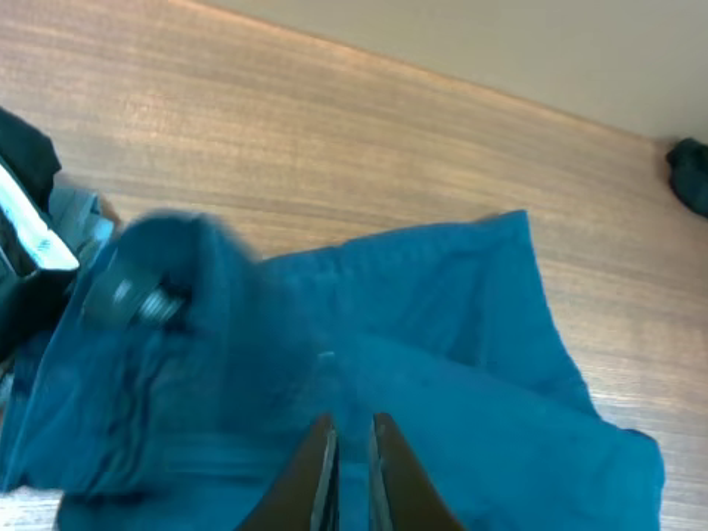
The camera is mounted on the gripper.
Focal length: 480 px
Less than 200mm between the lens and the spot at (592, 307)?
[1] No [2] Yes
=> 1
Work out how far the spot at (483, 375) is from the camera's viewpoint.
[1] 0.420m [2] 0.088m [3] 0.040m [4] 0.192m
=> 1
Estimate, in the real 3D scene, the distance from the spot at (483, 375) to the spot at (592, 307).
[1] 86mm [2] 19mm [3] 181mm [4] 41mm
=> 3
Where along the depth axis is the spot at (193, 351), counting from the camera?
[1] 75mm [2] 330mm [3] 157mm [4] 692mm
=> 2
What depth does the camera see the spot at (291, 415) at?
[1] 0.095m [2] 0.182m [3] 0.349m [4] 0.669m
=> 3
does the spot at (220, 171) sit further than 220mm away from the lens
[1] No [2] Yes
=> 2
